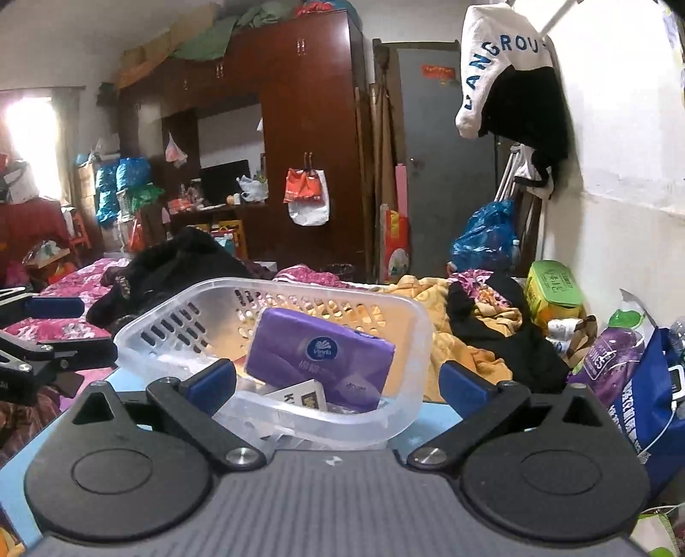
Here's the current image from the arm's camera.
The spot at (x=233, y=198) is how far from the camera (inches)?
~104.8 in
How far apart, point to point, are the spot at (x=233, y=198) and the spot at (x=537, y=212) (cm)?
~238.0 cm
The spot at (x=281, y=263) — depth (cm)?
~268.6 cm
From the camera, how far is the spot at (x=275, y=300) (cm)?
~37.5 cm
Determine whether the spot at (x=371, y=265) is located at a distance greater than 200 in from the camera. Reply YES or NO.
NO
